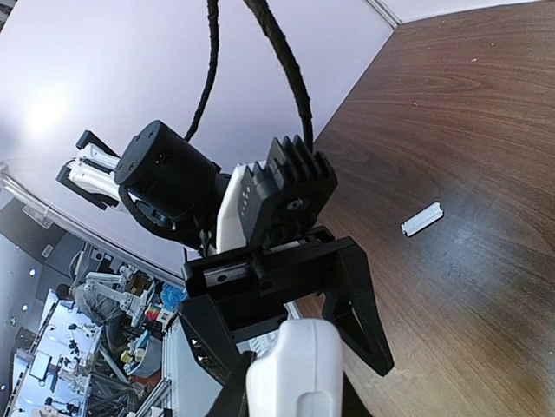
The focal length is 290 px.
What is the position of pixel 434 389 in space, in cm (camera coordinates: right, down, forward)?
(15.3, 18.2, 22.7)

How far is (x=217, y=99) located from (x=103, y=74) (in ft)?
1.003

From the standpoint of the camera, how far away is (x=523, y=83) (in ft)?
0.951

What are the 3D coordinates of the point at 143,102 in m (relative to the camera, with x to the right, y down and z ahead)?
(-0.342, -0.257, 0.644)

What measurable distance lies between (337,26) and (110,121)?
657 mm

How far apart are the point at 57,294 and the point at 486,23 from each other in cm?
494.2

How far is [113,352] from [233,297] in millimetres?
3812

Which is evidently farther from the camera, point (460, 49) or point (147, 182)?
point (460, 49)

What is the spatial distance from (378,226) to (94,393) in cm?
371.6

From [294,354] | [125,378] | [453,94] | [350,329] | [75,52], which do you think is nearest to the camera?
[294,354]

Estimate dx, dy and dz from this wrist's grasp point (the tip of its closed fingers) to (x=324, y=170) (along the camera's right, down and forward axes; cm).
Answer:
(1.6, -6.9, 2.4)

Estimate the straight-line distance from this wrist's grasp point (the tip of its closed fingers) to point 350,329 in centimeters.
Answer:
9.9

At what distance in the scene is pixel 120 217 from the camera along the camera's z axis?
0.730 metres

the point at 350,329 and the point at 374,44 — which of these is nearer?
the point at 350,329

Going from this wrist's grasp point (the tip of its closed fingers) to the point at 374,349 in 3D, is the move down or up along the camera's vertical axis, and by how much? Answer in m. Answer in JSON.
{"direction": "down", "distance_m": 0.028}

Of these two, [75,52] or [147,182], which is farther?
[75,52]

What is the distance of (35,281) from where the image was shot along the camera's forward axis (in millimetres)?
3248

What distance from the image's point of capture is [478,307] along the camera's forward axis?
23.9cm

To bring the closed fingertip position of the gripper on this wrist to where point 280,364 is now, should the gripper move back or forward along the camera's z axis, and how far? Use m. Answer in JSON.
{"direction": "back", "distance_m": 0.040}

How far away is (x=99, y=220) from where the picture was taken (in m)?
0.714

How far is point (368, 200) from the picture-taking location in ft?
1.533

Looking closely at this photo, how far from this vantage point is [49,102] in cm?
56.3

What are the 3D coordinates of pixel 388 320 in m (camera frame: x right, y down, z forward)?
(0.129, 0.137, 0.323)

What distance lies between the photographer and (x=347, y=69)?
75.2cm

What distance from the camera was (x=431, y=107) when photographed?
1.437 ft

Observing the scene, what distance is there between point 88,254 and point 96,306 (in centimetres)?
286.2

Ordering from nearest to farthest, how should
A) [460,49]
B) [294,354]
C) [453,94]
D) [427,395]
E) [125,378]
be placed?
[294,354] < [427,395] < [453,94] < [460,49] < [125,378]
